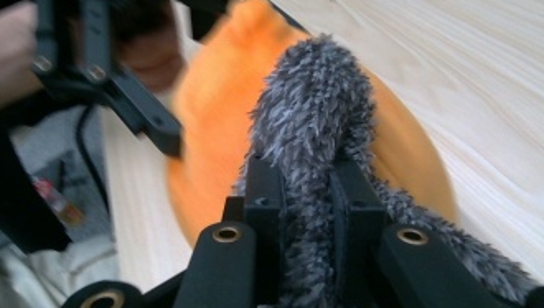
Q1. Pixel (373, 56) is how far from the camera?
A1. 29.5 centimetres.

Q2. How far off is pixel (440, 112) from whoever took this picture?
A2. 24.0 centimetres.

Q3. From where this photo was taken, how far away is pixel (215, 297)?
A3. 5.2 centimetres.

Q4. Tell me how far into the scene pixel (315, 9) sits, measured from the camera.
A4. 36.6 centimetres.

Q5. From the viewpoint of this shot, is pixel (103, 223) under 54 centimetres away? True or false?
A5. False.

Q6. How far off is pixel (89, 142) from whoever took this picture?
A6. 146.1 centimetres.

